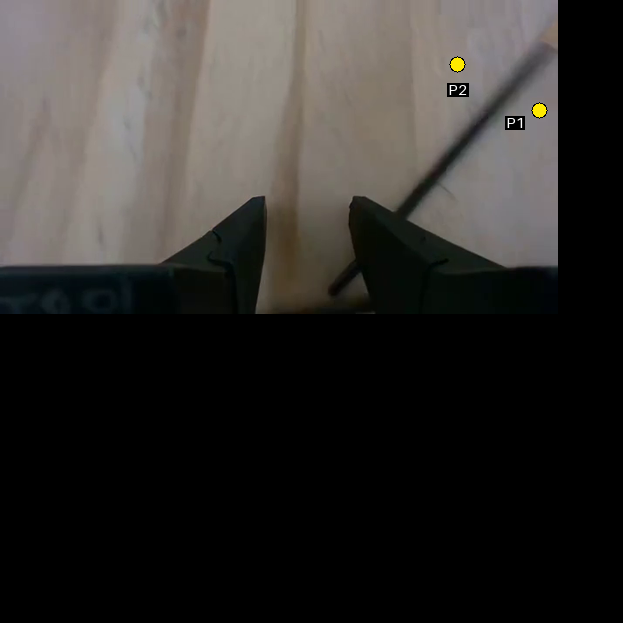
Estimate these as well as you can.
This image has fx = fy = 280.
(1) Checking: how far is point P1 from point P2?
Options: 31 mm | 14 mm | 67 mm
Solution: 31 mm
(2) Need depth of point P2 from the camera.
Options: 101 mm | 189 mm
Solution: 101 mm
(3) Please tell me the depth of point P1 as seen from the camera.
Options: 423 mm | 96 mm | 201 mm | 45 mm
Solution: 96 mm
